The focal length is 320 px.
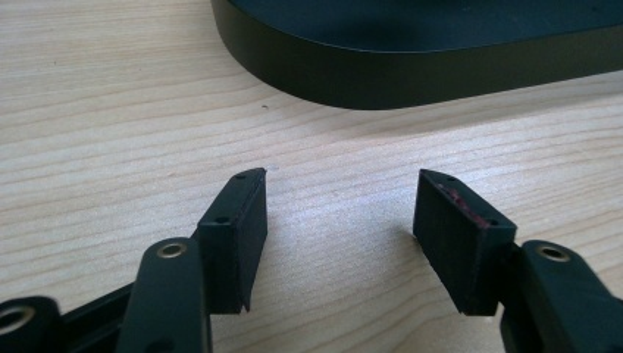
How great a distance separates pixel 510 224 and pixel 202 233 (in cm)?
6.4

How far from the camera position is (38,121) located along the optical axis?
0.420 feet

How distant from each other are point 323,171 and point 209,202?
1.70 inches

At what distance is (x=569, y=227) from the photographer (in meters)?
0.113

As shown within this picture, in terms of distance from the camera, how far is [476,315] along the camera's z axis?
0.235ft

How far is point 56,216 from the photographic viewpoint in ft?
0.355

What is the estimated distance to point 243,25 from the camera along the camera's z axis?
12.6cm

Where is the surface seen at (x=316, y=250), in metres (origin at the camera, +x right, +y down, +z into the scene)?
(0.002, 0.025, 0.106)

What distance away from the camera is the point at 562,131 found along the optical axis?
0.136 metres

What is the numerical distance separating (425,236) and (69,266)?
11.1cm

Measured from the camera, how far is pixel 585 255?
0.109 meters

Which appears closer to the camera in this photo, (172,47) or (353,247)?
(353,247)

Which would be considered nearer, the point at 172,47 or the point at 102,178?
the point at 102,178

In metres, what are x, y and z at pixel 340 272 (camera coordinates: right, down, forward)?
(0.009, 0.031, 0.103)

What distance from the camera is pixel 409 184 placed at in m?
0.120

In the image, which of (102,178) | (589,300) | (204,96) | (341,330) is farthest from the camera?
(204,96)

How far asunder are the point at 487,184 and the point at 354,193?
51 mm

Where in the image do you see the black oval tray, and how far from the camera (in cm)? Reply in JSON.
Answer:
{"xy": [412, 69], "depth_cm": 11.9}
